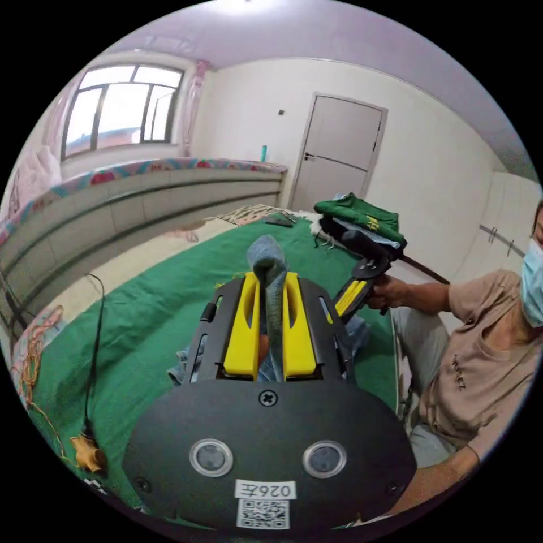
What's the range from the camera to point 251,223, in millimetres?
1016 mm from the camera.

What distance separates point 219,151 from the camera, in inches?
The camera is 112.6 in from point 219,151.

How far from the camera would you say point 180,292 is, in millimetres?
Roughly 471 mm from the viewpoint.

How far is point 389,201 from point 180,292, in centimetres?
It comes to 338.9 cm.

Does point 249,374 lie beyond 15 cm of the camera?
No.

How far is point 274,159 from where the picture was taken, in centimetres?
Close to 270.2 cm.

